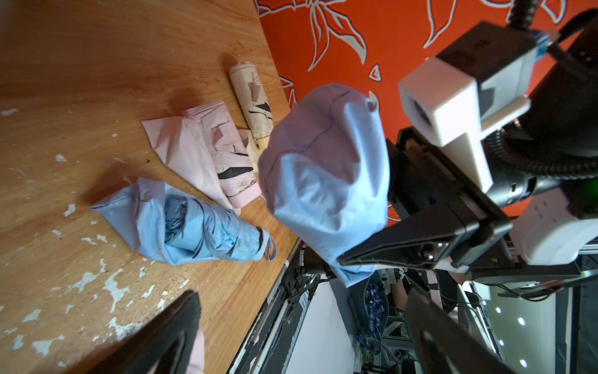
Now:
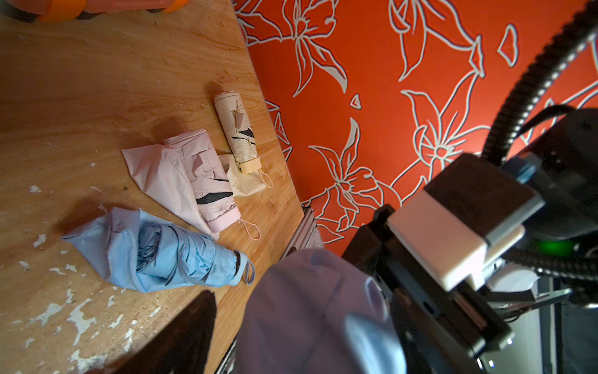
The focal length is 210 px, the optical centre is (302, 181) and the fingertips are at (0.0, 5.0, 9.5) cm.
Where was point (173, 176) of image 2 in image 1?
[195, 148]
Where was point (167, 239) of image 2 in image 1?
[192, 212]
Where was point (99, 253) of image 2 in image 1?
[128, 224]
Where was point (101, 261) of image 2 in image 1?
[130, 231]
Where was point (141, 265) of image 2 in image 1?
[169, 237]
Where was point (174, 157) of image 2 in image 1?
[195, 129]
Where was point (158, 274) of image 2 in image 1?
[186, 247]
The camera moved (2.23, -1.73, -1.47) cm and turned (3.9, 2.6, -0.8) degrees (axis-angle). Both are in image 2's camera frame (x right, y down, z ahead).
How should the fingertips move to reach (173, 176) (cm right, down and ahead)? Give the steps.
Same point in image 1: (195, 148)
Lens distortion: small, but non-square pixels can throw off triangulation
Depth ~ 28.5 cm
Right of the camera = (x - centre x) * depth / focal length = (173 - 302) * 28.5 / 210 = -17.5 cm
Down from the camera = (y - centre y) * depth / focal length = (176 - 181) * 28.5 / 210 = -0.7 cm
Offset = (right, down, depth) - fingertips = (-17.5, -0.7, 28.5) - (0.0, 5.0, 9.5) = (-17.5, -5.7, 19.0) cm
Would the fingertips close on that exact spot? no
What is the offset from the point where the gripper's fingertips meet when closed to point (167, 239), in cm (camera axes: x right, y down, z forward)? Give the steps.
Same point in image 1: (192, 212)
Lens distortion: small, but non-square pixels can throw off triangulation
Depth ~ 24.4 cm
Right of the camera ~ -15.8 cm
Down from the camera ~ 6.4 cm
Offset = (right, down, depth) - fingertips = (-15.8, 6.4, 24.4) - (0.0, 5.0, 9.5) = (-15.8, 1.4, 14.9) cm
Would the fingertips close on that exact spot? no
